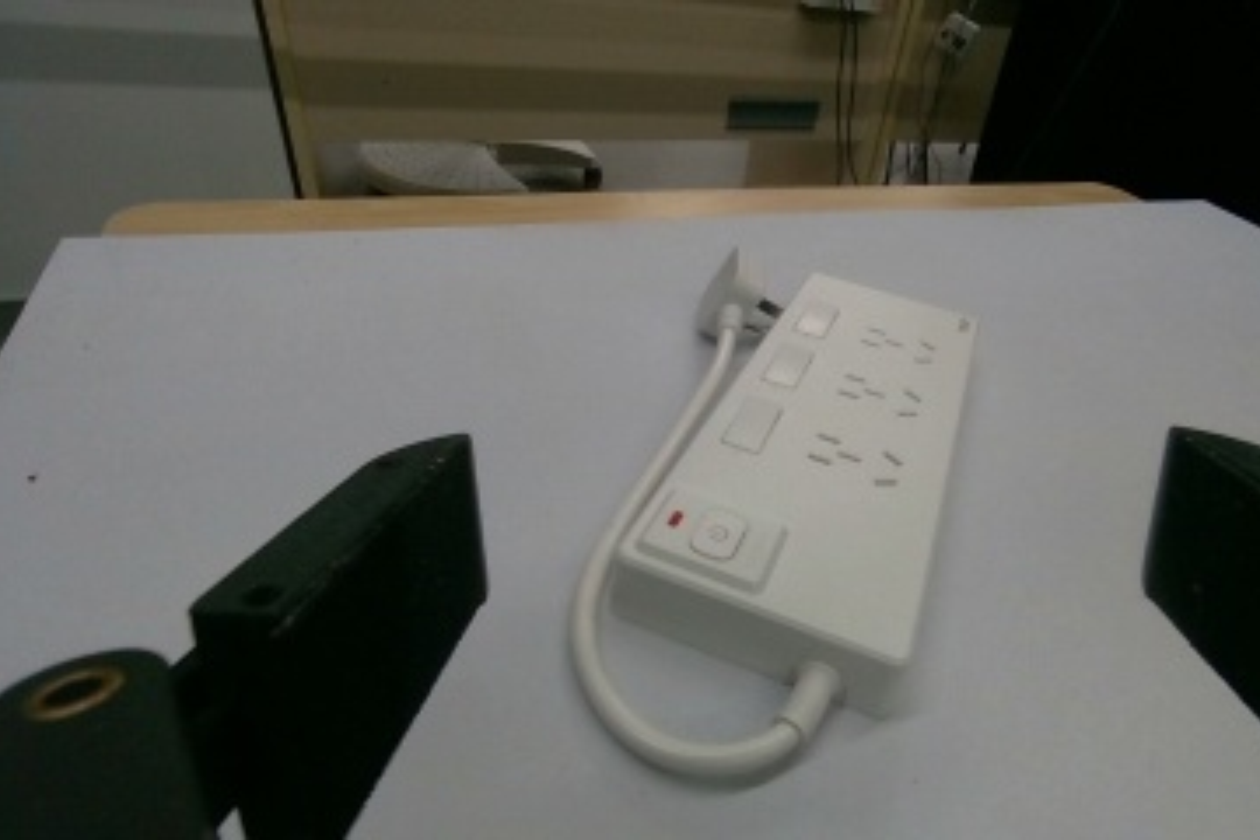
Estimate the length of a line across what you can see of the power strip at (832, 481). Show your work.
Physical size ≈ 8.3 cm
Edge pixels: (699, 431), (934, 521)
Apparent size = √((934 − 699)² + (521 − 431)²) = 252 px
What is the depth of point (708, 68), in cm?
146.7
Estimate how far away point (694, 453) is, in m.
0.253
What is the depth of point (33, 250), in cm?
116.6
